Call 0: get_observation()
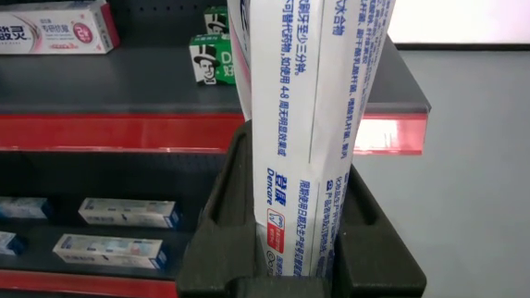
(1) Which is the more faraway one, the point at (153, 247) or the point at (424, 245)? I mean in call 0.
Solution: The point at (424, 245).
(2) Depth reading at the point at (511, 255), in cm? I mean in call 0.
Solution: 107.9 cm.
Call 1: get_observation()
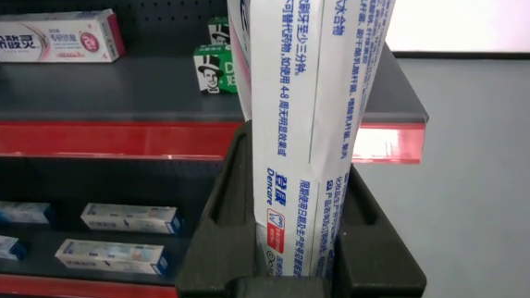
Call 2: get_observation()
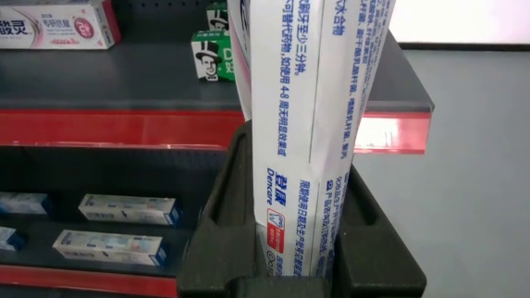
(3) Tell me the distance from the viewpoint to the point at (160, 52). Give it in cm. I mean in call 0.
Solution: 43.1 cm.
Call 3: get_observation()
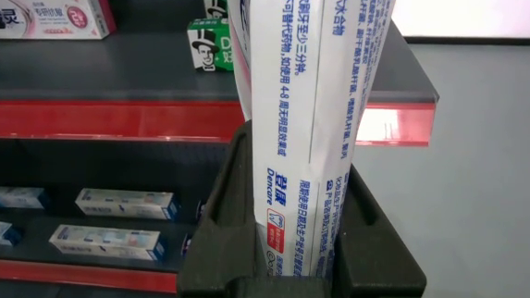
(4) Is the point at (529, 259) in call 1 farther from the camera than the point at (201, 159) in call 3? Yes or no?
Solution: Yes.
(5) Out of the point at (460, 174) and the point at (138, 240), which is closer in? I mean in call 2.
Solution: The point at (138, 240).
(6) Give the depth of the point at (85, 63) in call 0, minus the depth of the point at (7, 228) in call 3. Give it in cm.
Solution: -25.1 cm.
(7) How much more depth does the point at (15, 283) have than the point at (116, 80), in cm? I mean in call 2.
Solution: 32.7 cm.
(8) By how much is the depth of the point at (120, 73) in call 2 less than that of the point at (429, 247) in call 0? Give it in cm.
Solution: 73.8 cm.
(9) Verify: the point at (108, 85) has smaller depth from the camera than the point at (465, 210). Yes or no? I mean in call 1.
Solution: Yes.
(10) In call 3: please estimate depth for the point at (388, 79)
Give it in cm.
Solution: 30.6 cm.
